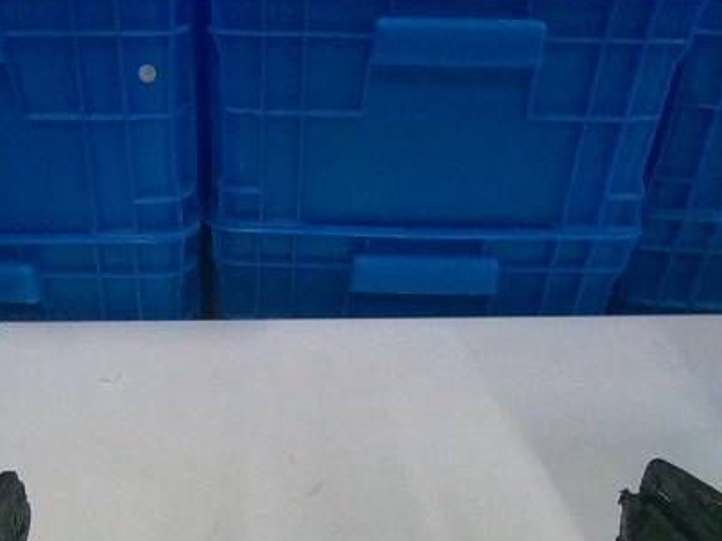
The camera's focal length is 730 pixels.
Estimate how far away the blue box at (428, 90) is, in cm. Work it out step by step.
True span: about 30.0 cm
Endpoints: (212, 90), (667, 90)
Span in pixels = 667 - 212 = 455 px
Depth = focal length * true span / span in pixels = 730 * 30.0 / 455 = 48.1 cm
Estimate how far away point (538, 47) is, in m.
0.442
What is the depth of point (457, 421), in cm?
41.4
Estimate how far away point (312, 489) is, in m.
0.364
